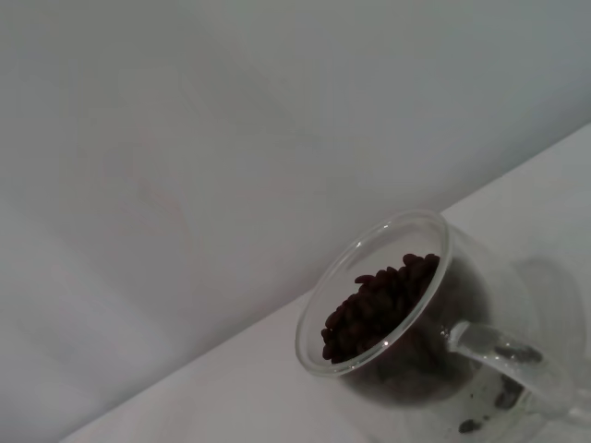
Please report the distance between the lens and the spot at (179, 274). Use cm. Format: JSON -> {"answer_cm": 49.6}
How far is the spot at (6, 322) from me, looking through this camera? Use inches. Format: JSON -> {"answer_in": 21.0}
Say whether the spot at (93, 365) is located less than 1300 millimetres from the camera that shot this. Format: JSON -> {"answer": true}
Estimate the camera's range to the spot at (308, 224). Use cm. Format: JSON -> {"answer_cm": 46.1}
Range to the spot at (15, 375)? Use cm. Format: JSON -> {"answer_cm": 58.1}
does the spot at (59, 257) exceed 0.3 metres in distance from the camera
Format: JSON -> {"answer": true}
